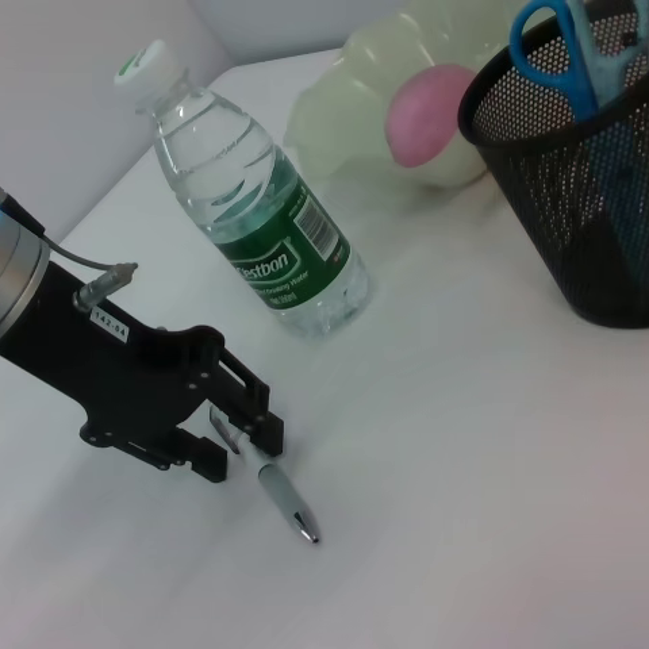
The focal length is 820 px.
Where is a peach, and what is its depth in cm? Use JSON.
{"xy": [425, 110], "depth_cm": 45.2}
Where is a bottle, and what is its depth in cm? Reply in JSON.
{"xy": [256, 218], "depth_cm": 41.4}
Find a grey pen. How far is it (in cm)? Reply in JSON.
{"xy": [285, 505], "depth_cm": 38.5}
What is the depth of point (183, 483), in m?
0.450
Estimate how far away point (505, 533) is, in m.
0.306
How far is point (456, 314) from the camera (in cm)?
40.5
